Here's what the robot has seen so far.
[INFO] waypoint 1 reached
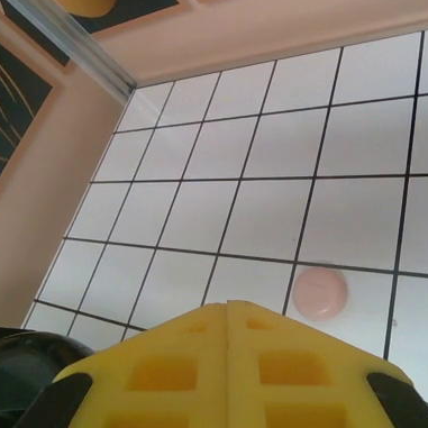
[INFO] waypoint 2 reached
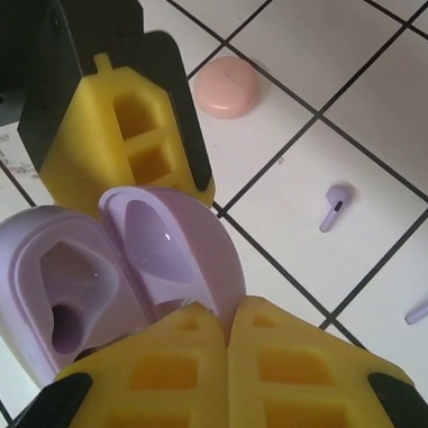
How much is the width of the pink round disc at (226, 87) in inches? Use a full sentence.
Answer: For the pink round disc at (226, 87), the width is 2.0 inches.
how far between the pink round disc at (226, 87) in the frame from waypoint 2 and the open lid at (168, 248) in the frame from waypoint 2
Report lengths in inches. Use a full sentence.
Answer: The distance of the pink round disc at (226, 87) in the frame from waypoint 2 from the open lid at (168, 248) in the frame from waypoint 2 is about 9.9 inches.
